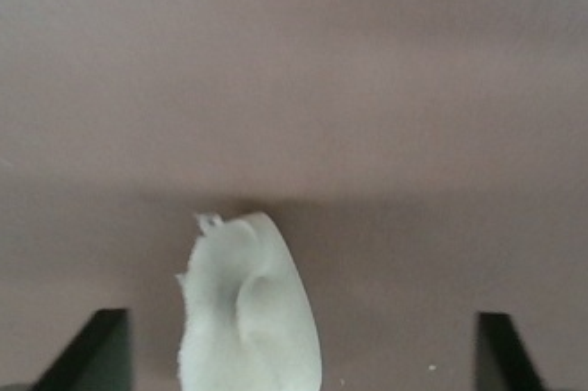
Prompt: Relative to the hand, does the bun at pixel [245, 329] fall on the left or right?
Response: The bun at pixel [245, 329]? left.

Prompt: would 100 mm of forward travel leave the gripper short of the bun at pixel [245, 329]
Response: no

